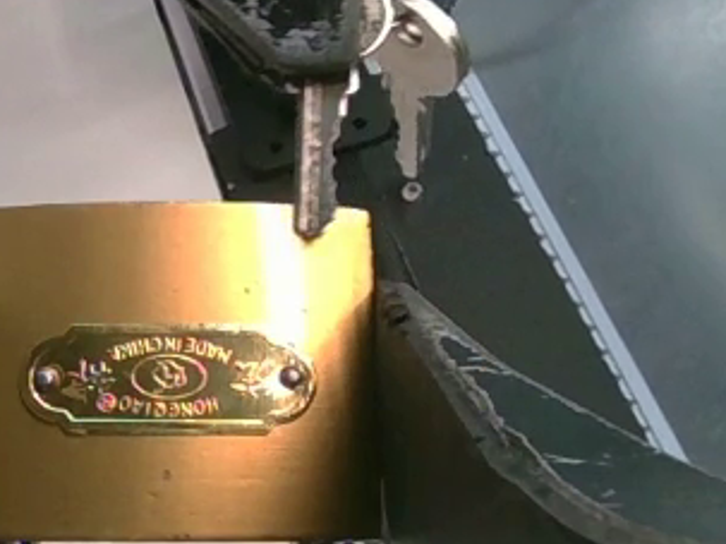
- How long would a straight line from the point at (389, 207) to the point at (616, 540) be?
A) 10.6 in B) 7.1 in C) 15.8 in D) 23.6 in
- C)
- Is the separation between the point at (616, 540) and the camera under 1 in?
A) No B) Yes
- A)
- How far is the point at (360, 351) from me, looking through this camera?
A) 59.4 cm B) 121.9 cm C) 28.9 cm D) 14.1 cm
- D)
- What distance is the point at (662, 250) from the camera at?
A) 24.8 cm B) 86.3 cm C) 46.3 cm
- C)
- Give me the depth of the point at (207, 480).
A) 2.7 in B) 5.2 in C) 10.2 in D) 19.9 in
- B)
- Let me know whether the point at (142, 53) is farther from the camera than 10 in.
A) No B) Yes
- B)
